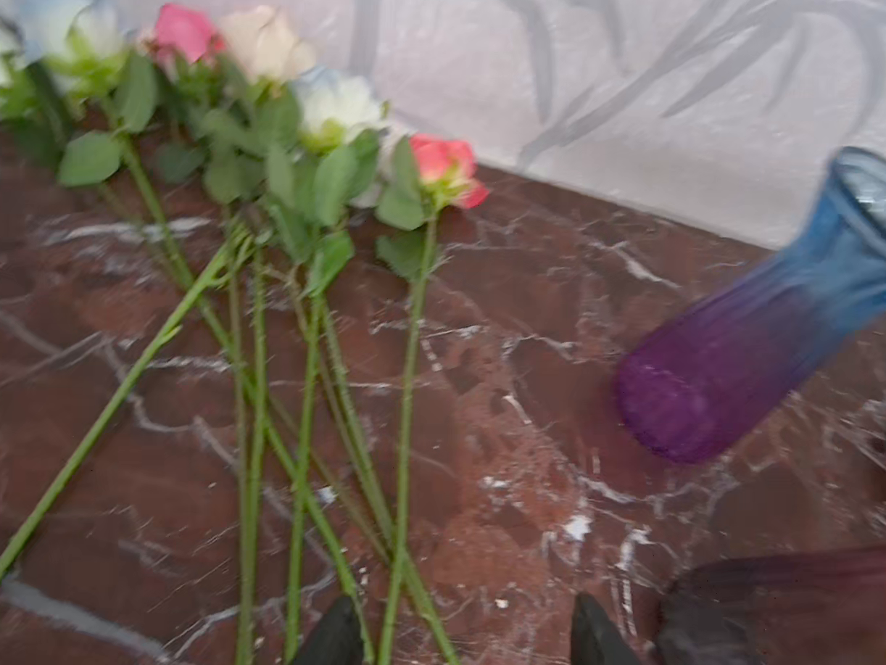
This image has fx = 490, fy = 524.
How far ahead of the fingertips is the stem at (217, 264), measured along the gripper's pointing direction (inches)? The along-axis distance from the fingertips to the stem at (217, 264) works out to 10.5 in.
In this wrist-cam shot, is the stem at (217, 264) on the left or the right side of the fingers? Relative to the gripper, the stem at (217, 264) is on the left.
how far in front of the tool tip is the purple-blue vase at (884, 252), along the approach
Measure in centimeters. Only counting the approach direction, the purple-blue vase at (884, 252) is forward of the fingertip plane by 17.4 cm.
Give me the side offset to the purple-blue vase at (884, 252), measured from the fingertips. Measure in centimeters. With respect to the gripper tips, the lateral displacement of the purple-blue vase at (884, 252) is 21.4 cm to the right.
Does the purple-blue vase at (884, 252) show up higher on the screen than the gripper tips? Yes.
